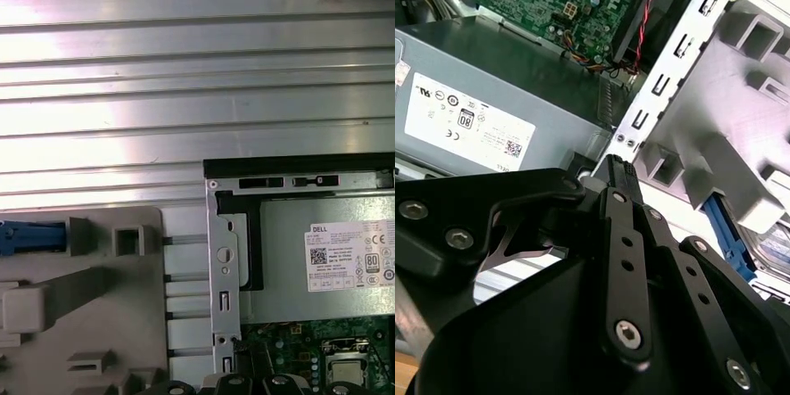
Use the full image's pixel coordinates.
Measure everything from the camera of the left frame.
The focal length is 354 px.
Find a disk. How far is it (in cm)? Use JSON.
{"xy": [12, 238], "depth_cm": 24.9}
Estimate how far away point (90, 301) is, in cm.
36.7
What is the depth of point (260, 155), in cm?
38.3
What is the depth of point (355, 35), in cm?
39.0
